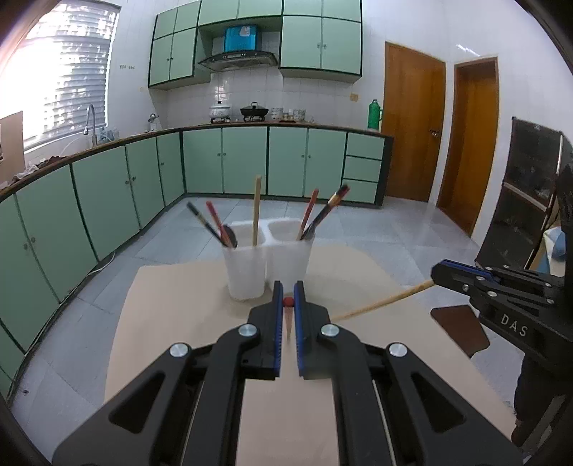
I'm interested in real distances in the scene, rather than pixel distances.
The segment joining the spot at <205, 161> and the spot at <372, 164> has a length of 65.9 in.
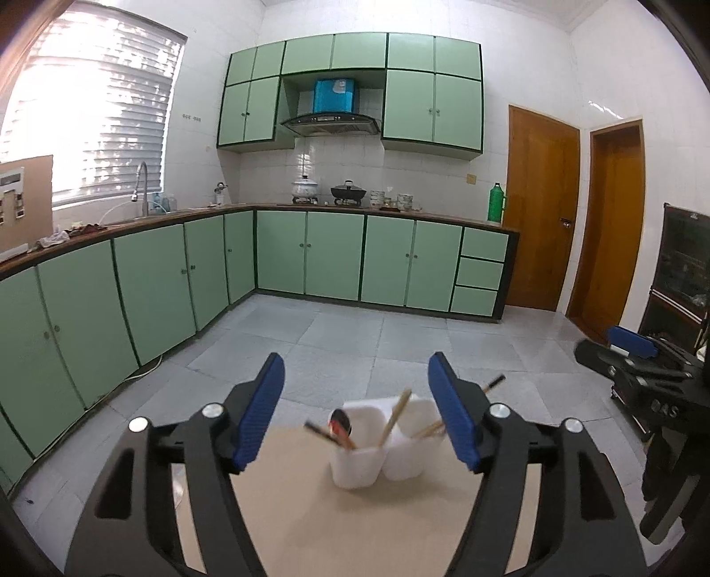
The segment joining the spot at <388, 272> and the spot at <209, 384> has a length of 58.0 in.
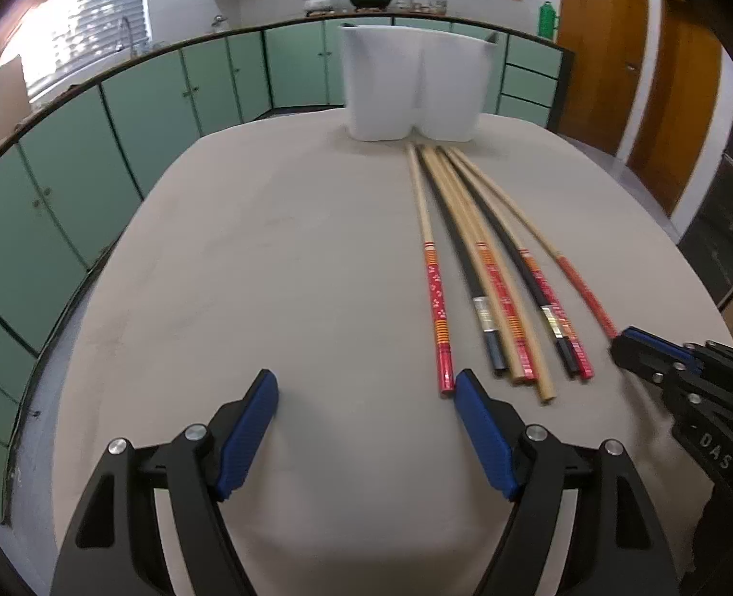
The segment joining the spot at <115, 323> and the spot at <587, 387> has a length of 10.8 in.
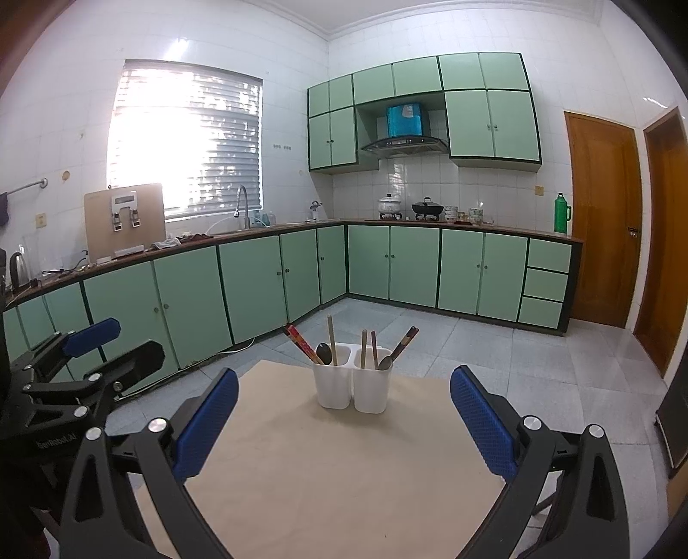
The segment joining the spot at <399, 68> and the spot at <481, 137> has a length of 41.0 in.
